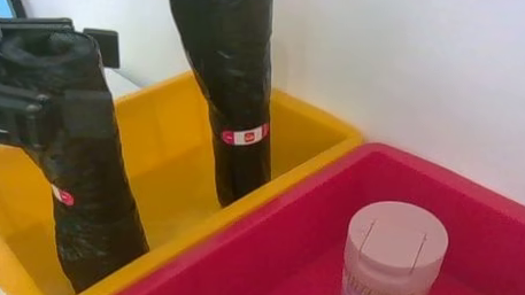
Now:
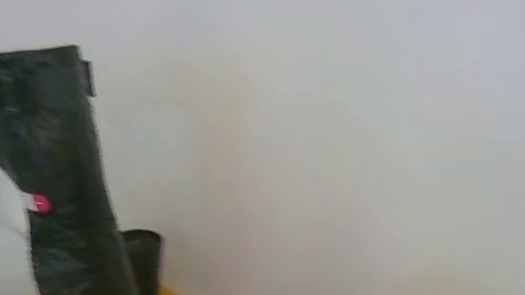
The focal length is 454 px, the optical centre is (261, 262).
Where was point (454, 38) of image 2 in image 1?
out of view
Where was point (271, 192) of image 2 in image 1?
out of view
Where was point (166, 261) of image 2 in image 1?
[272, 44]
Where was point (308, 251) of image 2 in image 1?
out of view
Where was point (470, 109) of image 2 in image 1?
out of view
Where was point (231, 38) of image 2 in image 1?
out of view
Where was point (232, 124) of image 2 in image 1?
out of view
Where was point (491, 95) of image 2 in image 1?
out of view
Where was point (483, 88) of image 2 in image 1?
out of view
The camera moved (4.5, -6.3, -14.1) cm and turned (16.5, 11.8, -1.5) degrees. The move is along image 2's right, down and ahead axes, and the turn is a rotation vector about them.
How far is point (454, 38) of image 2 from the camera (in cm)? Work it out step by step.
Match in image 1: out of view, so can't triangulate
Depth by eye ≈ 26.9 cm
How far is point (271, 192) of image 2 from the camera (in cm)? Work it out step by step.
Match in image 1: out of view, so can't triangulate
Depth by eye ≈ 39.5 cm
